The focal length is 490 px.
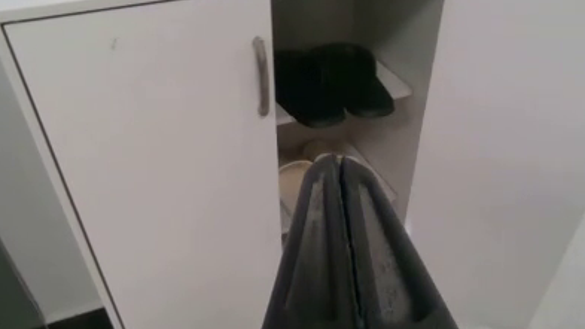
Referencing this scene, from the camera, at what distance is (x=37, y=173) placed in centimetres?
84.8

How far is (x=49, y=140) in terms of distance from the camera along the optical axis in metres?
0.537

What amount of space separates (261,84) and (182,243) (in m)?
0.262

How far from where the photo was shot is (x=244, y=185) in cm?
66.7

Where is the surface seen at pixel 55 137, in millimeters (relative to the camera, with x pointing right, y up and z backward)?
(-261, 29, -538)

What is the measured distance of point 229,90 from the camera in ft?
1.909

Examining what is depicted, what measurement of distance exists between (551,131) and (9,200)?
914 millimetres

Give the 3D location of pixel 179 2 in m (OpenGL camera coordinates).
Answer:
(-0.116, 0.165, -0.508)

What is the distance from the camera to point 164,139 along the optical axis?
58.6 cm

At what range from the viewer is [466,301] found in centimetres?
95.5

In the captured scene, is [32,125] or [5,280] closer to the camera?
[32,125]

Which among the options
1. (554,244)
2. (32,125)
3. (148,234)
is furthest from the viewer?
(554,244)

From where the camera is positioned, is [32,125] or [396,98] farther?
[396,98]

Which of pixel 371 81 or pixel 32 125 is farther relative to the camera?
pixel 371 81

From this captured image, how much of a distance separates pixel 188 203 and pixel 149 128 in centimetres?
12.5

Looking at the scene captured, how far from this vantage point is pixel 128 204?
2.042 feet

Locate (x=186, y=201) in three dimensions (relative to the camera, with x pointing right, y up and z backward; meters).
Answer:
(-0.142, -0.051, -0.648)

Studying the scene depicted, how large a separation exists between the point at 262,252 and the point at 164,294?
16.6 cm

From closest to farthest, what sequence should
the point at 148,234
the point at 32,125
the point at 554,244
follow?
the point at 32,125, the point at 148,234, the point at 554,244

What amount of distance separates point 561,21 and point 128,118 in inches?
22.39

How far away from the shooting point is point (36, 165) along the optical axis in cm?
83.9

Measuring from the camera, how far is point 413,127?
30.66 inches

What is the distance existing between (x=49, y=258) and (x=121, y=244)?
14.88 inches
